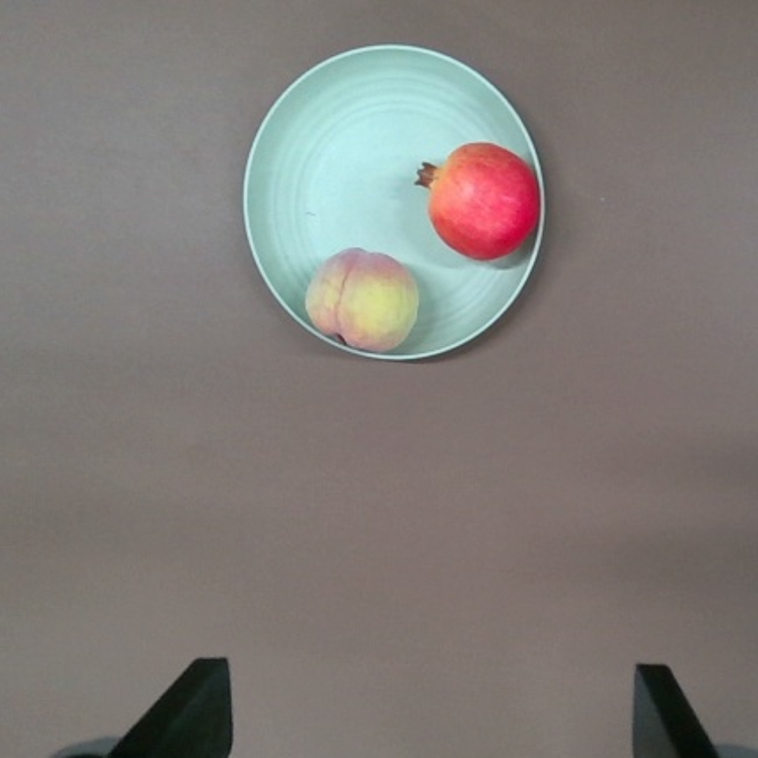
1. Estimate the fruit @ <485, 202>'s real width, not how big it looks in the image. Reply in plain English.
Around 7.9 cm across.
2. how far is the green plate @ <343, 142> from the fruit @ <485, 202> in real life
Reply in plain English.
The distance is about 14.2 cm.
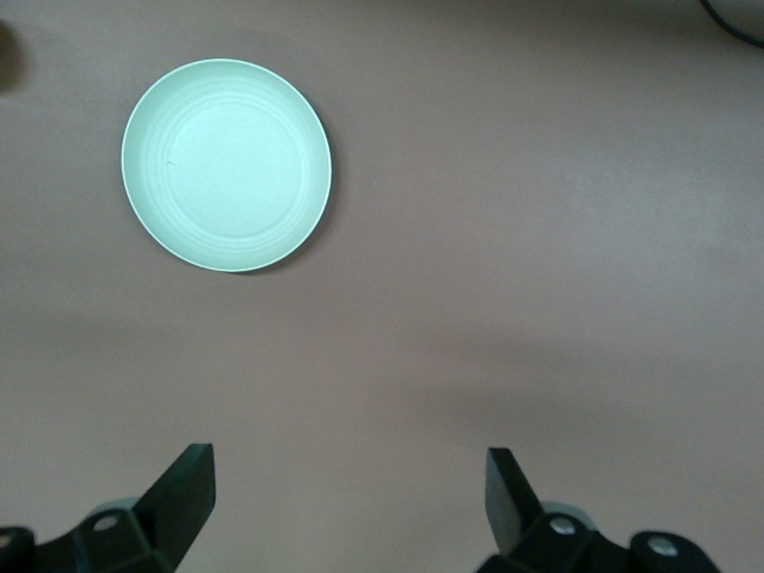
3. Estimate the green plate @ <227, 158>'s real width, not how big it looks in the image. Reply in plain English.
Around 22.8 cm across.
